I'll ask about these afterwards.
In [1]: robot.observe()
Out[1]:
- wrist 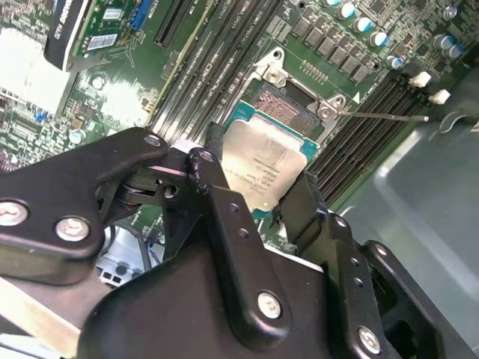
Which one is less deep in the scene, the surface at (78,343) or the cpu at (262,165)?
Pretty sure it's the surface at (78,343).
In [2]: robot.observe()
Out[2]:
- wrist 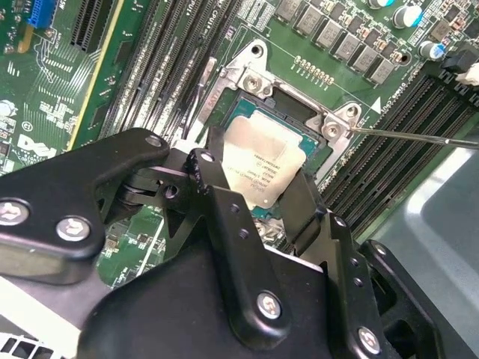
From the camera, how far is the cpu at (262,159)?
14.5 centimeters from the camera.
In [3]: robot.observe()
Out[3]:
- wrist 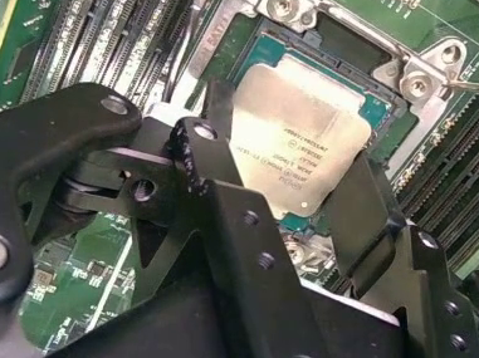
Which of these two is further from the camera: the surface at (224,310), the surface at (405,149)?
The surface at (405,149), it's more distant.
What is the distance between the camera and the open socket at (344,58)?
It's roughly 14.5 centimeters from the lens.
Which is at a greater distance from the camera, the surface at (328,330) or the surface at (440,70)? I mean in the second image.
The surface at (440,70) sits farther back.
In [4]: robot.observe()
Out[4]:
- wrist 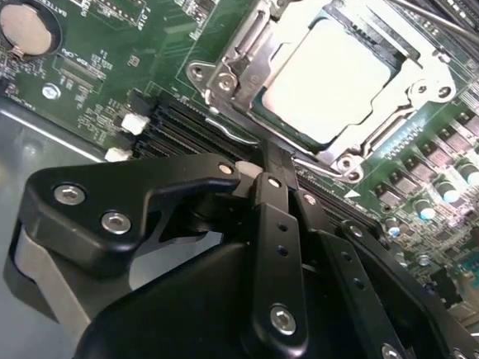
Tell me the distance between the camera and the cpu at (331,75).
The cpu at (331,75) sits about 13.4 centimeters away.
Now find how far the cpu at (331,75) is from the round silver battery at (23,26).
Estimated: 12.7 centimeters.
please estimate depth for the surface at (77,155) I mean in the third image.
Roughly 9.2 centimeters.
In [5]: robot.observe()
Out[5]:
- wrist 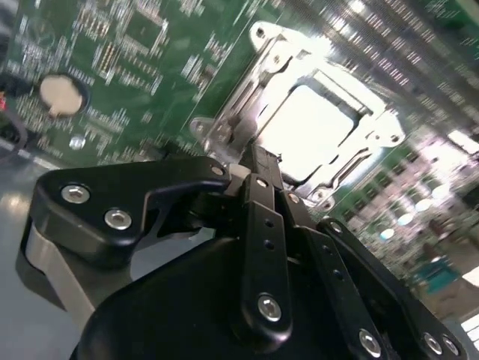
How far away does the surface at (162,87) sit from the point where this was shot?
Somewhere near 15.3 centimeters.
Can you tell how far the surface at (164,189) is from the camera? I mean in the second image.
The camera is 10.5 centimeters from the surface at (164,189).
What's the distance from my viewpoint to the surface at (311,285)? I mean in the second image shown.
It's 8.3 centimeters away.
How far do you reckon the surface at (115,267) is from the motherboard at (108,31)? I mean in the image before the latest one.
Roughly 11.0 centimeters.
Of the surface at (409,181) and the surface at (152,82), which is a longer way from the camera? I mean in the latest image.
My answer is the surface at (409,181).
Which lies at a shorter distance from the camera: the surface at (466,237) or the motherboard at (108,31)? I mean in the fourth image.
the motherboard at (108,31)
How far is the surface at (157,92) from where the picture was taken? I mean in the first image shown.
Close to 21.0 centimeters.
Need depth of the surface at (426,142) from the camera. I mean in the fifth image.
It's roughly 17.0 centimeters from the lens.
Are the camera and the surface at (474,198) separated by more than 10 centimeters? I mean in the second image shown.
yes
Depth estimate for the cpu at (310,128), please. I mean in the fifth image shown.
Its depth is about 15.7 centimeters.
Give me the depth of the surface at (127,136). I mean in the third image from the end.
Approximately 10.4 centimeters.
